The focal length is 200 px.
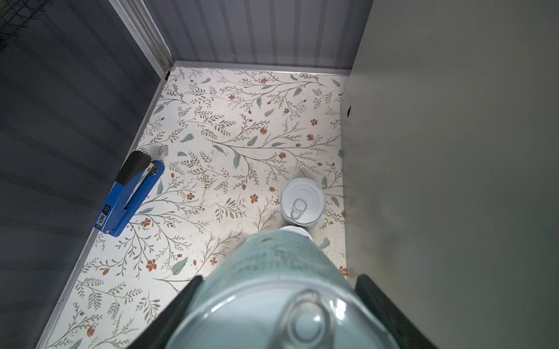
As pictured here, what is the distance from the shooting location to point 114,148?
1.496ft

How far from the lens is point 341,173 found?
0.399 meters

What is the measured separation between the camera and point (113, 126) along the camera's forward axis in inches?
17.73

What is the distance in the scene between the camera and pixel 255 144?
433 millimetres

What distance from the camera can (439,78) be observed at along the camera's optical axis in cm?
13.7

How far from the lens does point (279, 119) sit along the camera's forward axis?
45.7 cm

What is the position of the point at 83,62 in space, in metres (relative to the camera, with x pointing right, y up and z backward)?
(-0.379, 0.203, -0.378)

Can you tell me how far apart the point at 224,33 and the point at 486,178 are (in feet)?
1.895

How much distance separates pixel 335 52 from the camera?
50.8 cm

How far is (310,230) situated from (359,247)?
9.6cm

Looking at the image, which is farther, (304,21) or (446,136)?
(304,21)

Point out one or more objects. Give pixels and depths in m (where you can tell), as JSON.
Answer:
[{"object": "blue stapler", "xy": [129, 196], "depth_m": 0.371}, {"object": "pale teal can", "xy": [281, 266]}]

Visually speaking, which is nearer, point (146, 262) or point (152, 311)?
point (152, 311)

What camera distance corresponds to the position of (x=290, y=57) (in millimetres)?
531

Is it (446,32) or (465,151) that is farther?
(446,32)

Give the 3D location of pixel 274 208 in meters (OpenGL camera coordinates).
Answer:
(-0.010, -0.060, -0.377)

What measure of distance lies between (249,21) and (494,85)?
0.507 m

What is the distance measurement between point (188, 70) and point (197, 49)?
0.218 feet
